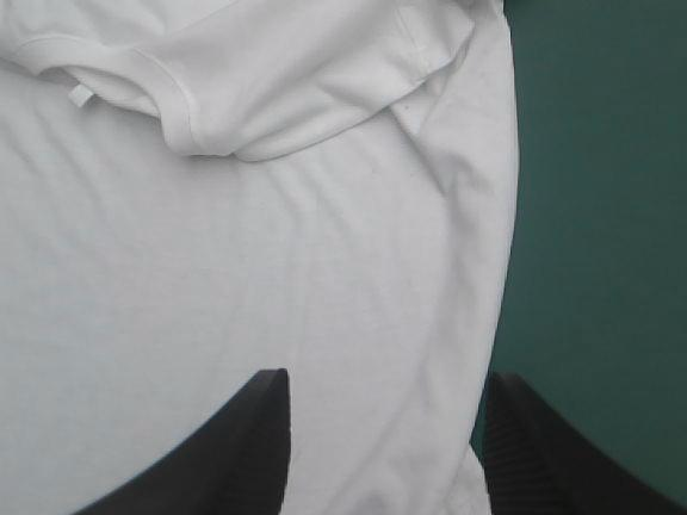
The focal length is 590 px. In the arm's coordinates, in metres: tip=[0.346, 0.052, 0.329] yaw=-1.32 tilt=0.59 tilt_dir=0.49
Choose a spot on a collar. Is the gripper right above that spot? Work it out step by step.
Collar: pixel (166, 109)
Where the gripper would land: (440, 397)
Error right in the picture ~ -0.174 m
Error up in the picture ~ 0.177 m
Picture right, in the arm's axes = (cos(yaw), sin(yaw)) = (cos(-1.32), sin(-1.32)) = (0.248, -0.969)
Picture up, in the arm's axes = (-sin(yaw), cos(yaw)) = (0.969, 0.248)
Move = error right * picture right + error up * picture up = -0.174 * (0.248, -0.969) + 0.177 * (0.969, 0.248) = (0.128, 0.213) m
New position = tip + move = (0.346, 0.052) + (0.128, 0.213) = (0.474, 0.265) m
Distance to move = sqrt(0.128**2 + 0.213**2) = 0.249 m
Lined up (within 0.02 m)? 0.249 >= 0.02, so no
